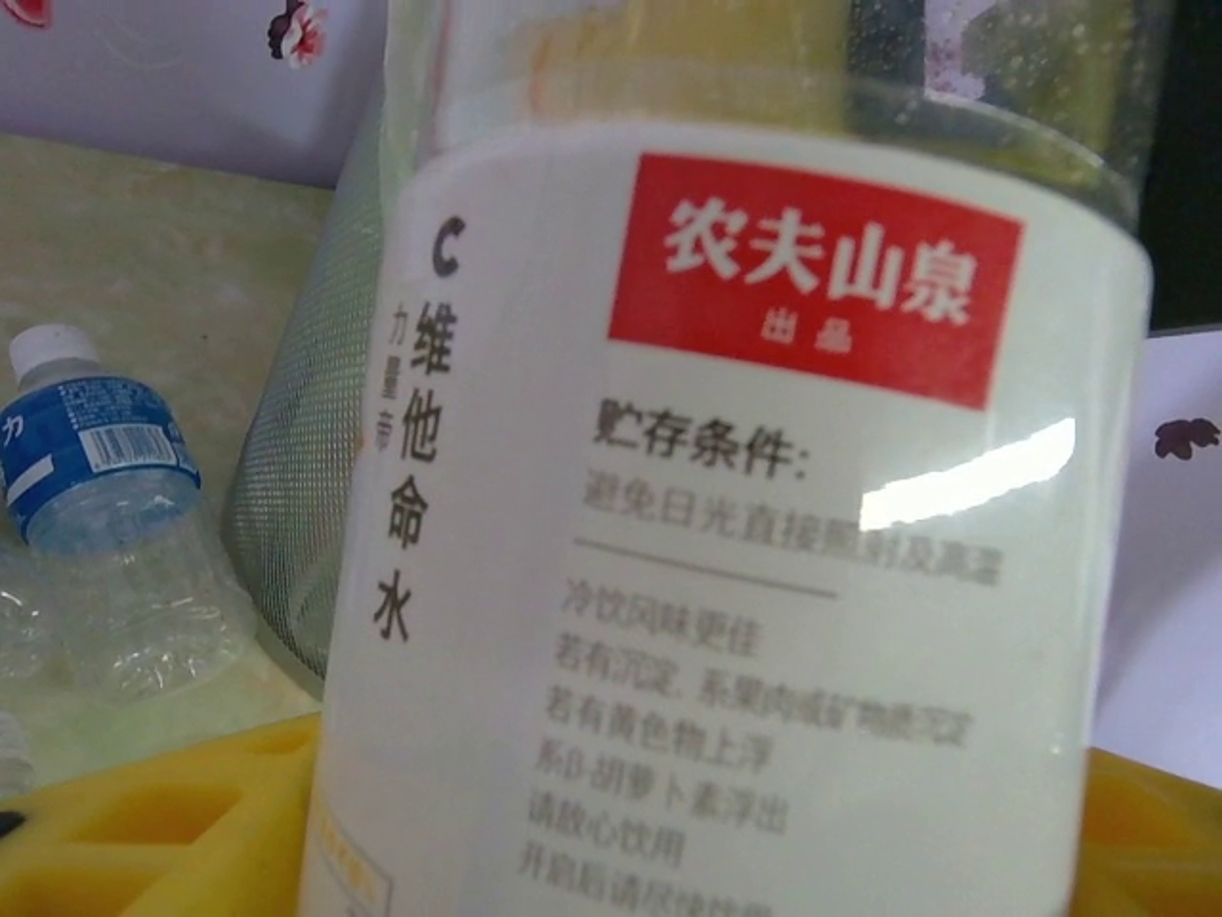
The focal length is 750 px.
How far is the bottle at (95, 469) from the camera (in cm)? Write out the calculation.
Actual size: about 16.1 cm
Edge pixels: (41, 327), (179, 685)
Apparent size = sqrt((179 - 41)^2 + (685 - 327)^2) = 384 px
Depth = focal length * actual size / apparent size = 750 * 16.1 / 384 = 31.4 cm
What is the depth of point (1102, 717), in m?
0.641
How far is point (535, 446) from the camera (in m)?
0.047
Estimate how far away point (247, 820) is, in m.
0.062
